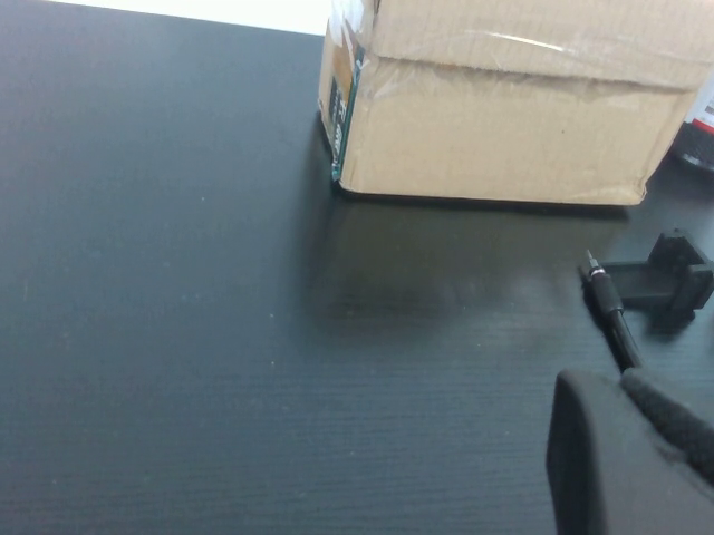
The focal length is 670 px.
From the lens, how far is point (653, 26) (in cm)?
34.8

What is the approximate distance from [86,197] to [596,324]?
273mm

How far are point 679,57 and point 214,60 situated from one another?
0.32m

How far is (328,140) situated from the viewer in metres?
0.45

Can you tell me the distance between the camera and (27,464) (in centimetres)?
23.9

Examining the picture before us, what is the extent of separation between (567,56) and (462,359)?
170 millimetres

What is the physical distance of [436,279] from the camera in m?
0.36

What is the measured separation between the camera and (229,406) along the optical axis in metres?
0.27

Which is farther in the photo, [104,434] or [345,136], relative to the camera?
[345,136]

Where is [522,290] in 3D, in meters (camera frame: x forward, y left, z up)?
(0.363, -0.091, -0.004)

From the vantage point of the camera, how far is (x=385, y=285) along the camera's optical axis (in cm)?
34.6

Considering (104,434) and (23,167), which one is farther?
(23,167)

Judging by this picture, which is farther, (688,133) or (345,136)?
(688,133)

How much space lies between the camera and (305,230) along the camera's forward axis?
0.37m

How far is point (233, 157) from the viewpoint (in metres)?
0.41

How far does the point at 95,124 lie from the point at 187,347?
0.19 meters

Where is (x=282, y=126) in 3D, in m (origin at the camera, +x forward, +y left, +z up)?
(0.454, 0.047, 0.105)

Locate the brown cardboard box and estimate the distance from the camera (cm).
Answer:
(502, 124), 38.3 cm
